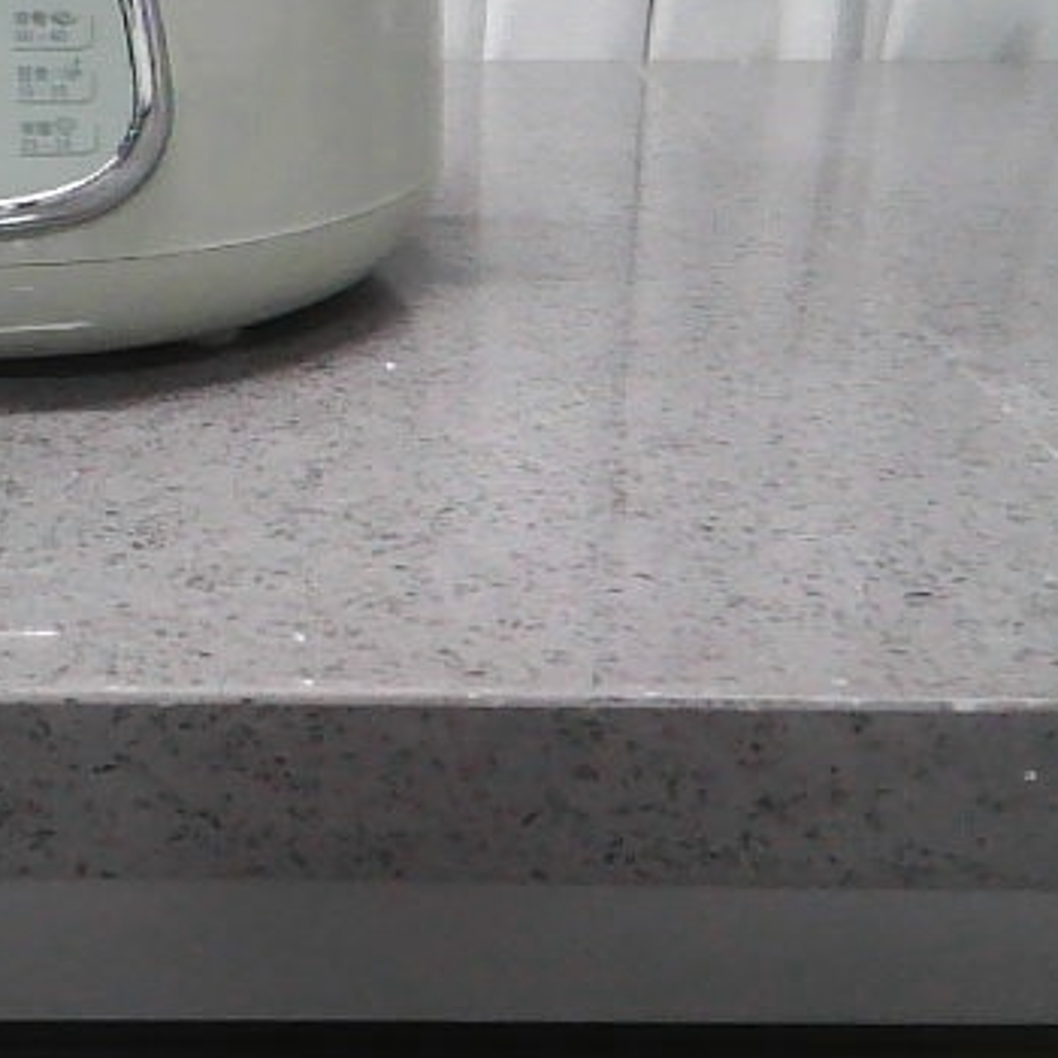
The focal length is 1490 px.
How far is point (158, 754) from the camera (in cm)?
25.5
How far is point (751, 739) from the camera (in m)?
0.253
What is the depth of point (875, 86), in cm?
85.0
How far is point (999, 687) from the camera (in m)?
0.251
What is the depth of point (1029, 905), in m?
0.292
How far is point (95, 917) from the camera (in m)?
0.293
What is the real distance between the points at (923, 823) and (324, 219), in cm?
20.1
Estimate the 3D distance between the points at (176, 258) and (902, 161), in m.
0.627
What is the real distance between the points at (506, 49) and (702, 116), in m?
0.118
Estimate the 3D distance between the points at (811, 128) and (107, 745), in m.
0.724
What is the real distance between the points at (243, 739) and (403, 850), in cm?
3.6
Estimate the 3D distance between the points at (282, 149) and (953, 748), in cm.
20.2
